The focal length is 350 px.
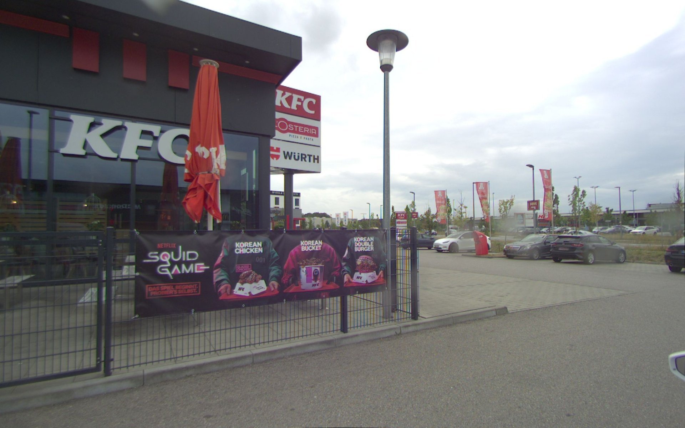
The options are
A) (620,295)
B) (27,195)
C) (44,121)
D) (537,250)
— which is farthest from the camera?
(537,250)

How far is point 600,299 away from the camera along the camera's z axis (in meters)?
6.99

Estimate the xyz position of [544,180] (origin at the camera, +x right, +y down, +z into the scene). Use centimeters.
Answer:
(1613, -284, 2847)

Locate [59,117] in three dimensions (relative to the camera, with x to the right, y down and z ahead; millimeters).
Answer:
(-6813, -2259, 8373)

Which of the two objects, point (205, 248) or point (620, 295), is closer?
point (205, 248)

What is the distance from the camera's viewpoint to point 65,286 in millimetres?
7767

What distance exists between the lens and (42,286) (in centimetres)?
777

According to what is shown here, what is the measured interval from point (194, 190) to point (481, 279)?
7482 millimetres

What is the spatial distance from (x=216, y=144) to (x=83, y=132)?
4525mm

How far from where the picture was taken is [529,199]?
24.2 meters

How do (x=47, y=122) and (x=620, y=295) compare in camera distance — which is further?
(x=47, y=122)

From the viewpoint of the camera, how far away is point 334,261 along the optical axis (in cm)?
436

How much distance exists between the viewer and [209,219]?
626 centimetres

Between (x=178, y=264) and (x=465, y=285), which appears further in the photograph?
(x=465, y=285)

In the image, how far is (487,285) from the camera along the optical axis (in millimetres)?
8550

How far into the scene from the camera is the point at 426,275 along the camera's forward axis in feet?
33.4

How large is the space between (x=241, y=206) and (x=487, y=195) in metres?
41.6

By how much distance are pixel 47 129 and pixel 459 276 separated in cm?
1112

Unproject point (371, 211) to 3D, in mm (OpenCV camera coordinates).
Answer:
(5938, -1124, 78338)

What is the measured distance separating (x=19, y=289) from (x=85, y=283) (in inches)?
45.3

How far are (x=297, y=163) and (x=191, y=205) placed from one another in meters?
41.5

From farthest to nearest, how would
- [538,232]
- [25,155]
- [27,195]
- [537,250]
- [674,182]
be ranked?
[538,232], [674,182], [537,250], [25,155], [27,195]

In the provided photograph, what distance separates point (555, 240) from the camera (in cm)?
1786
